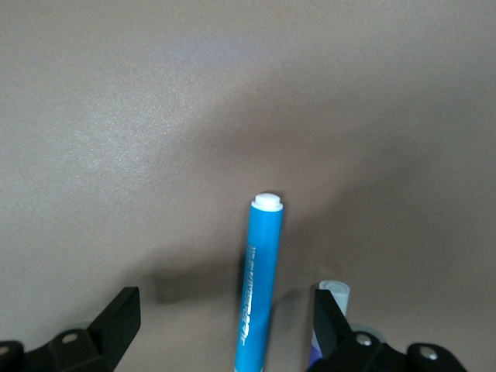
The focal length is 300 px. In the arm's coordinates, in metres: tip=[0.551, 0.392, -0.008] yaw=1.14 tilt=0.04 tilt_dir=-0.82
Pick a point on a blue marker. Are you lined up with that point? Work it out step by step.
Blue marker: pixel (260, 283)
Going straight down, the gripper lands at: (230, 296)
Gap right in the picture ≈ 0.016 m
Gap up in the picture ≈ 0.013 m
Picture right, in the arm's axes = (cos(yaw), sin(yaw)) = (cos(1.14), sin(1.14)) = (0.418, 0.909)
Picture up, in the arm's axes = (-sin(yaw), cos(yaw)) = (-0.909, 0.418)
Move = gap right · picture right + gap up · picture up = 0.016 · (0.418, 0.909) + 0.013 · (-0.909, 0.418) = (-0.005, 0.020) m
New position = tip + move = (0.551, 0.392) + (-0.005, 0.020) = (0.546, 0.412) m
Distance to move = √((-0.005)² + 0.020²) = 0.021 m
Lined up (within 0.02 m)? 0.021 ≥ 0.02, so no
